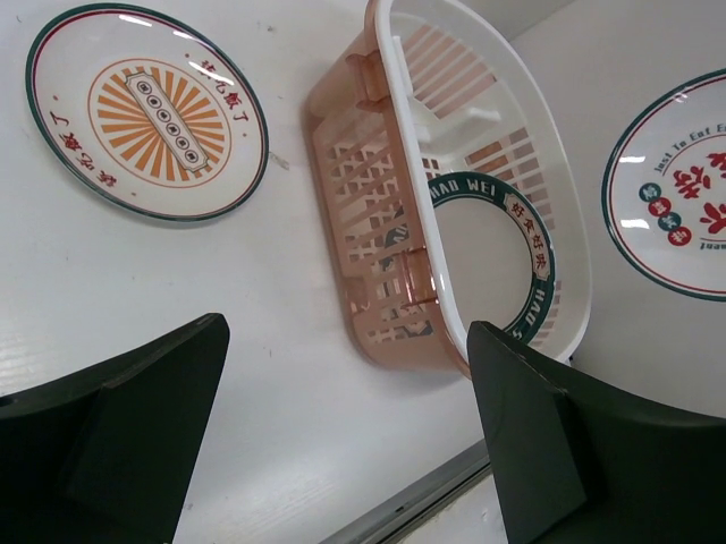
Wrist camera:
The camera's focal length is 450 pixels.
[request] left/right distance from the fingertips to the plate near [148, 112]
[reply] 18.7 cm left.
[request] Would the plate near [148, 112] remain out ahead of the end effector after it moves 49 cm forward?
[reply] No.
